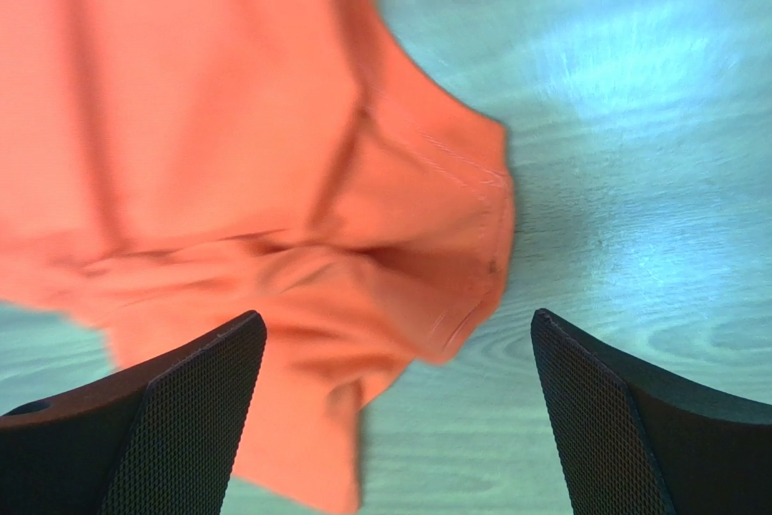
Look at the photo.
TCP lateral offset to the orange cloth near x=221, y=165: left by 0.09 metres
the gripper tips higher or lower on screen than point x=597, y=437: higher
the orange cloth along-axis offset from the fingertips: 0.10 metres
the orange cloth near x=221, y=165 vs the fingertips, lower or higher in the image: higher
